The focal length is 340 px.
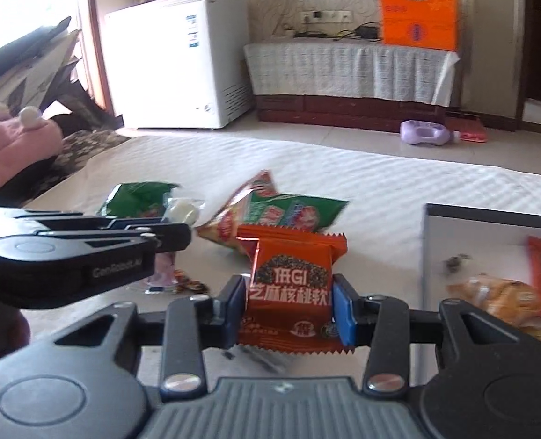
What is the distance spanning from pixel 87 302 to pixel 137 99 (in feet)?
7.19

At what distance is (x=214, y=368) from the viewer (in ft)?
0.84

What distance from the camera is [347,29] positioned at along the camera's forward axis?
1.97 metres

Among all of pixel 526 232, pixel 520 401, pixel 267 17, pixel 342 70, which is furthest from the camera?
pixel 267 17

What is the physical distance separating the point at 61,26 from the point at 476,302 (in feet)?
4.98

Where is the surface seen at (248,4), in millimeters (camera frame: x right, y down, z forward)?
(-168, -1503, 2104)

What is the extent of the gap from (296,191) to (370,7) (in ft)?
6.46

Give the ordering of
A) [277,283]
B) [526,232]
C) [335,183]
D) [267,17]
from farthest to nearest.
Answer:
[267,17] → [335,183] → [526,232] → [277,283]

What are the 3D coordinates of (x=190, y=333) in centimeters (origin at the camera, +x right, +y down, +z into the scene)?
(-1.9, 2.7, 7.7)

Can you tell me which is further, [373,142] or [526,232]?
[373,142]

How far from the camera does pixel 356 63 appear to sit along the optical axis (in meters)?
1.70

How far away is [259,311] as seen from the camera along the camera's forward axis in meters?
0.12

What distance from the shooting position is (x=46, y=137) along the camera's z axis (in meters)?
0.61

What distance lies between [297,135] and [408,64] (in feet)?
2.41

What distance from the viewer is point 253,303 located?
0.12 meters

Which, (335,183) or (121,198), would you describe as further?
(335,183)

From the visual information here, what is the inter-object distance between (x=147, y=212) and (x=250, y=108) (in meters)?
2.10

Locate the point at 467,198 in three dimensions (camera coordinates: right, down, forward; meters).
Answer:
(0.266, -0.025, 0.416)

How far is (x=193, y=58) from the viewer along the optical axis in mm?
1841

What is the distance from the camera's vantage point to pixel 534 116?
6.681ft

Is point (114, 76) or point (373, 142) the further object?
point (114, 76)

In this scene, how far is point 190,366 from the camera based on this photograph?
6.4cm

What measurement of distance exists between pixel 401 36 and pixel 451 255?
164.5 centimetres
